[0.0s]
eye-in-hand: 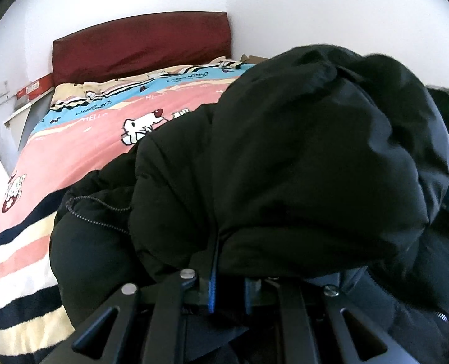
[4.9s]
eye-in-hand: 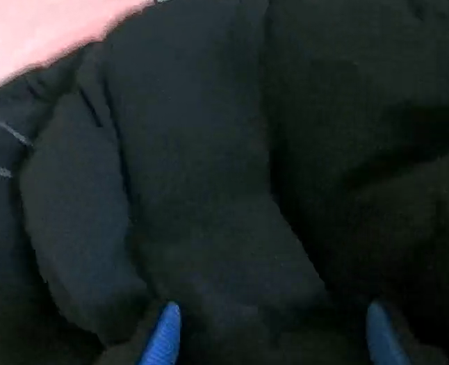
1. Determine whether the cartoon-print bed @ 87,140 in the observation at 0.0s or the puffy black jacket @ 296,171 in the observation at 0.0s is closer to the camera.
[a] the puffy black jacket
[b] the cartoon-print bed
a
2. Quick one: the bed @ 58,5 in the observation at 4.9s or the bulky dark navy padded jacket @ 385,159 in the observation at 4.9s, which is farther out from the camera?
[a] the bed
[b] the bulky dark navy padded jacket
a
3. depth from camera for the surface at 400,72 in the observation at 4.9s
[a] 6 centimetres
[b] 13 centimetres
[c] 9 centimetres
b
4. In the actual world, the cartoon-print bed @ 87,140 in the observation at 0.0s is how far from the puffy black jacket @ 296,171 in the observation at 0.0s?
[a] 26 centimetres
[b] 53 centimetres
b
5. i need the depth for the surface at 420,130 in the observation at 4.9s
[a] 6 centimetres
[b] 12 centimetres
b
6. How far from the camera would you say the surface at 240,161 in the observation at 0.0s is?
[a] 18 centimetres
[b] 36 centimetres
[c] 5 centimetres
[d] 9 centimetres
d
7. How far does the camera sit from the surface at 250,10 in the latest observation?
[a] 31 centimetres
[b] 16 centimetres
b
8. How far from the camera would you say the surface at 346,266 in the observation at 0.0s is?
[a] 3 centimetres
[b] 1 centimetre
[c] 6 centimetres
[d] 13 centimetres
c
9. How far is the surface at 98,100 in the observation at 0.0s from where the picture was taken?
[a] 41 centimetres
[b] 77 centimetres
b
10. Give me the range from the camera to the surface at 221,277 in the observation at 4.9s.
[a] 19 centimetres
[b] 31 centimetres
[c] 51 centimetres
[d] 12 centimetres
d
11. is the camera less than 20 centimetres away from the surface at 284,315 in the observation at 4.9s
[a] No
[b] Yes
b
